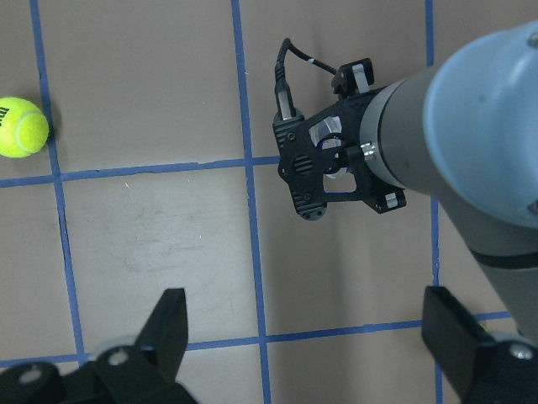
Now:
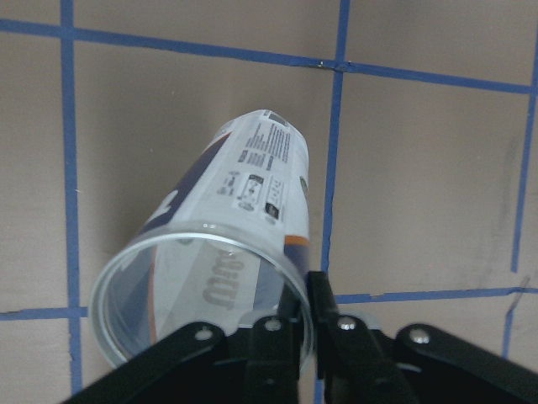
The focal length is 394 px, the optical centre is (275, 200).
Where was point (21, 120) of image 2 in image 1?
[206, 27]
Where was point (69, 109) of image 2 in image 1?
[235, 15]
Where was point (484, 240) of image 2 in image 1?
out of view
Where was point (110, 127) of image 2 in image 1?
[263, 24]
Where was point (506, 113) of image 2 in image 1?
out of view
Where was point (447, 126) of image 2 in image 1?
out of view
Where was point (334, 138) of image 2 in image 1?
[428, 11]
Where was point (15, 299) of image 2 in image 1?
[212, 154]
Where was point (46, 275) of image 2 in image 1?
[230, 136]
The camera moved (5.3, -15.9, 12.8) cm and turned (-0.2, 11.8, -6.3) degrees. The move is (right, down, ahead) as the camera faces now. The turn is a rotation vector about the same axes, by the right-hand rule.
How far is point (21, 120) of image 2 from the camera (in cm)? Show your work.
In image 1: (206, 27)
Lens distortion: small
Without the rotation = (206, 27) rotated by (0.2, -11.8, 6.3) degrees = (139, 4)
Shift in x = 139 - 21 = 118 px
Pixels from centre = 139 - 275 = -136 px
Depth = (focal length * move right - pixels from centre * move ahead) / shift = (394 * 5.3 - (-136) * 12.8) / 118 = (2088.2 - (-1740.8)) / 118 = 3829 / 118 = 32.4 cm
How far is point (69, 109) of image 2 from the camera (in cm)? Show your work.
In image 1: (235, 15)
Lens distortion: small
Without the rotation = (235, 15) rotated by (0.2, -11.8, 6.3) degrees = (172, -2)
Shift in y = -2 - 109 = -111 px
Pixels from centre = -2 - 200 = -202 px
Depth = (focal length * move down - pixels from centre * move ahead) / shift = (394 * (-15.9) - (-202) * 12.8) / (-111) = (-6264.6 - (-2585.6)) / (-111) = -3679 / (-111) = 33.1 cm
